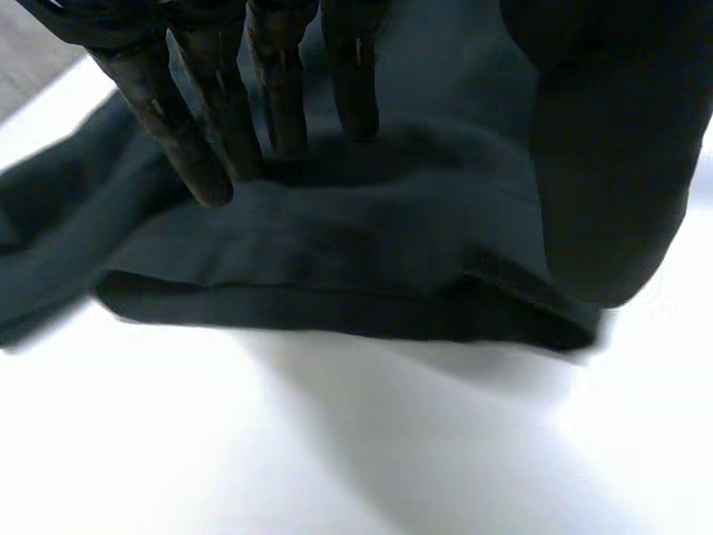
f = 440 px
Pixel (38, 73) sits 65 centimeters from the camera.
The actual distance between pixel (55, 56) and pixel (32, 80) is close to 5 centimeters.
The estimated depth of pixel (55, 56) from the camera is 66 centimeters.
